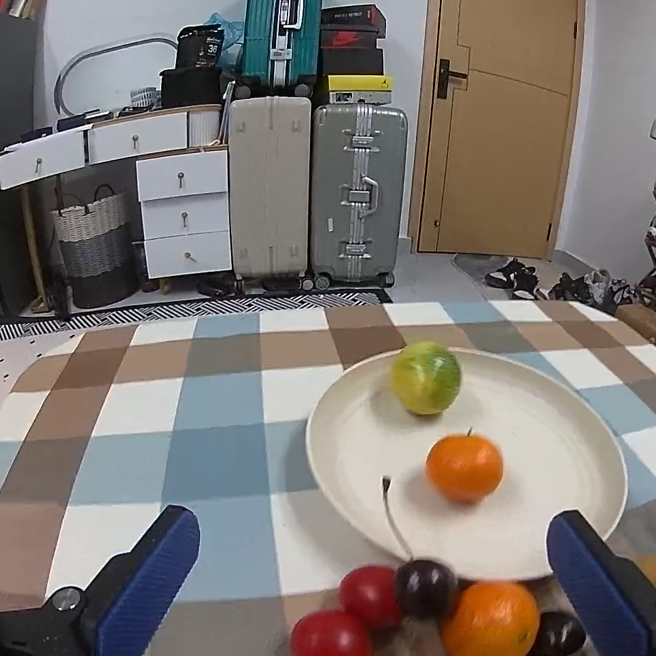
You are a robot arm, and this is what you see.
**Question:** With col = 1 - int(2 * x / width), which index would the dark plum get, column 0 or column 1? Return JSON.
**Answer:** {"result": "column 0"}

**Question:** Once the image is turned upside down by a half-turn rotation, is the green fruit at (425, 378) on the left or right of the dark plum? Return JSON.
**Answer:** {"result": "right"}

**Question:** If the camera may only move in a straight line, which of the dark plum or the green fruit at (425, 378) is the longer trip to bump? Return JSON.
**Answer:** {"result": "the green fruit"}

